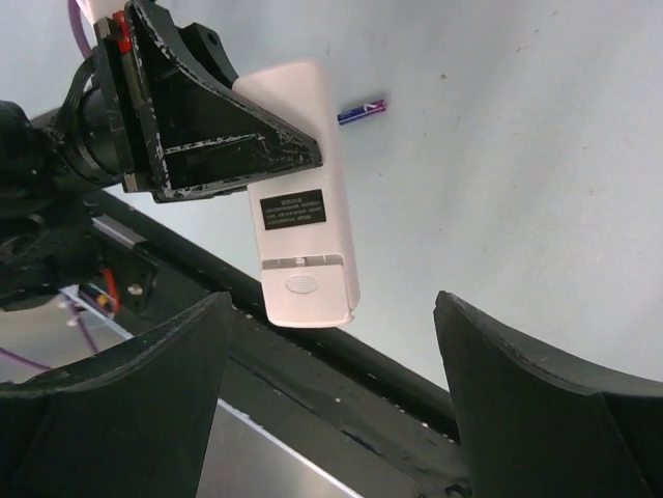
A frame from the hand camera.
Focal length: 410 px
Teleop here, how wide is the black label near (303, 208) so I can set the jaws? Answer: 17 millimeters, roughly.
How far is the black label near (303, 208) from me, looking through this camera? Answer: About 211 millimeters.
